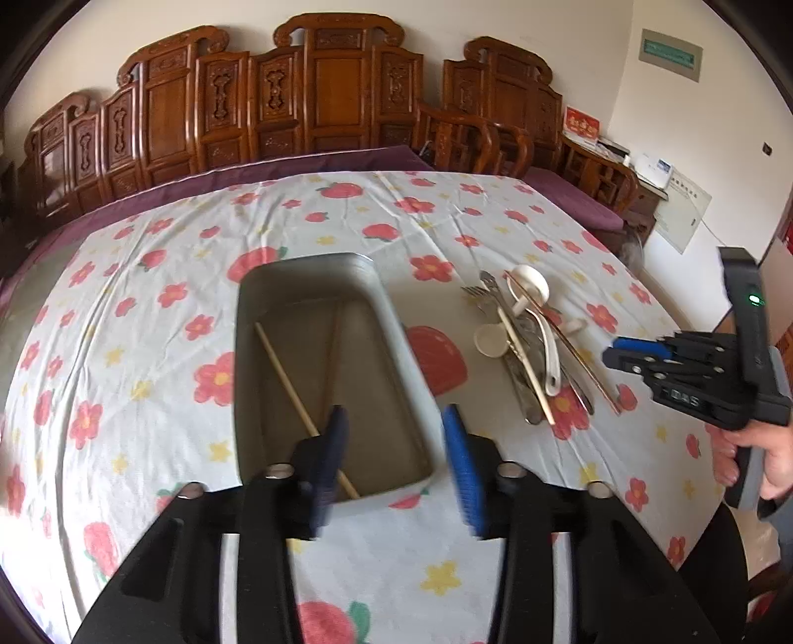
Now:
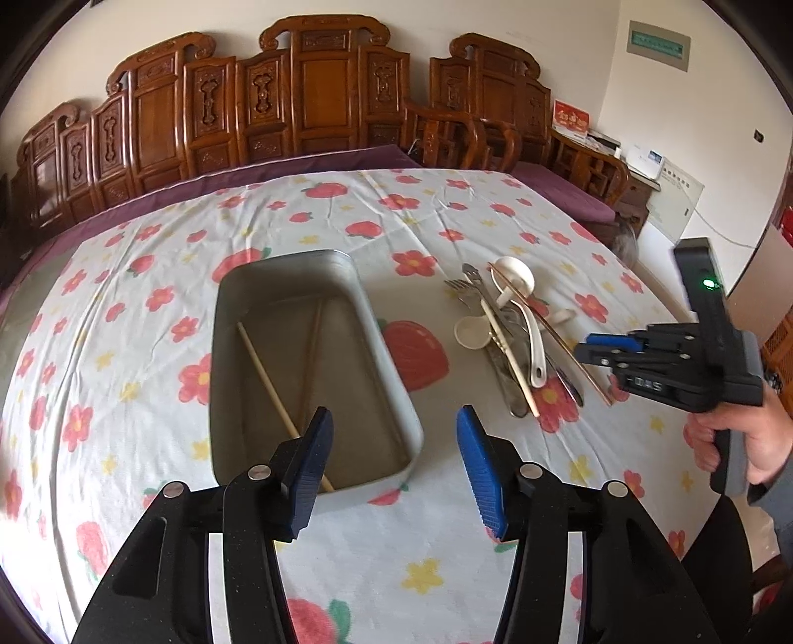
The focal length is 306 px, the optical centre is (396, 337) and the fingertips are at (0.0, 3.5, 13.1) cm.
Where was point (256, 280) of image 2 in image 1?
[275, 280]
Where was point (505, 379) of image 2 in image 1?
[521, 387]
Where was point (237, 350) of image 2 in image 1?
[255, 351]
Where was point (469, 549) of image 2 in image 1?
[484, 552]
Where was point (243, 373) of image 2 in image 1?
[261, 374]
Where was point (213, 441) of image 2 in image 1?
[238, 445]
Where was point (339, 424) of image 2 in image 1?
[356, 424]
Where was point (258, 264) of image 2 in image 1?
[278, 265]
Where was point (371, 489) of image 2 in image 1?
[394, 494]
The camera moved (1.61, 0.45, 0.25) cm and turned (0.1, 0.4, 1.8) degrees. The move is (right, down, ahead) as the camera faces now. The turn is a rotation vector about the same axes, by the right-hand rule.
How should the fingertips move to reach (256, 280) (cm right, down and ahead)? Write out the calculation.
Match in image 1: (275, 280)
Lens distortion: too large to triangulate
Depth by eye ≈ 26.3 cm
Right of the camera ≈ -13.1 cm
Down from the camera ≈ -5.4 cm
From the fingertips = (right, down, depth) - fingertips = (-13.1, -5.4, 26.3) - (0.0, 3.5, 13.1) = (-13.1, -8.9, 13.2) cm
Is that point where the fingertips would close? no
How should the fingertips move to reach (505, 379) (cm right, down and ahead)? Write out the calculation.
Match in image 1: (521, 387)
Lens distortion: too large to triangulate
Depth by eye ≈ 25.4 cm
Right of the camera ≈ 9.6 cm
Down from the camera ≈ 3.7 cm
From the fingertips = (right, down, depth) - fingertips = (9.6, 3.7, 25.4) - (0.0, 3.5, 13.1) = (9.6, 0.2, 12.3) cm
Is that point where the fingertips would close? no
